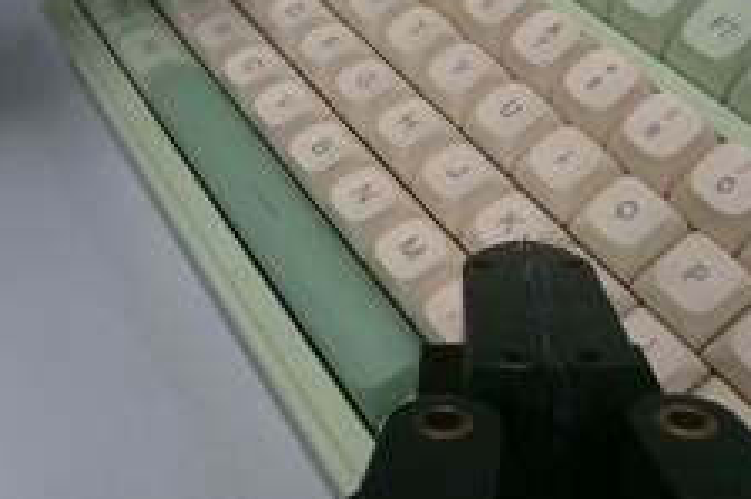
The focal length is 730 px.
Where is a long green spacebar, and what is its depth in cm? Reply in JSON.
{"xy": [363, 336], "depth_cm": 14.3}
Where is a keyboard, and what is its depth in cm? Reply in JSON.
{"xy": [430, 75], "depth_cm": 17.8}
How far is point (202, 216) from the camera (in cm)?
17.0
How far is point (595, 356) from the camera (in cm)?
7.3
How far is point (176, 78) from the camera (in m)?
0.198
